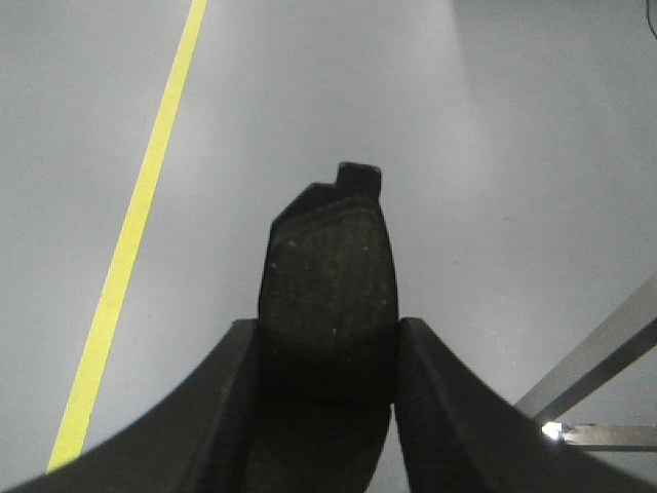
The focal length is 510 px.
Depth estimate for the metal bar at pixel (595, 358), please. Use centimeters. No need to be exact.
62 centimeters
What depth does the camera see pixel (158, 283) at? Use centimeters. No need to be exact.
119 centimeters
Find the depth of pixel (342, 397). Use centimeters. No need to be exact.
13 centimeters
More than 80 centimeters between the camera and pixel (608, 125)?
Yes
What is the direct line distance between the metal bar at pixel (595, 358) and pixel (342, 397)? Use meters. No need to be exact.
0.60 meters
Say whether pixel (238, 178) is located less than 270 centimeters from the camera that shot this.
Yes
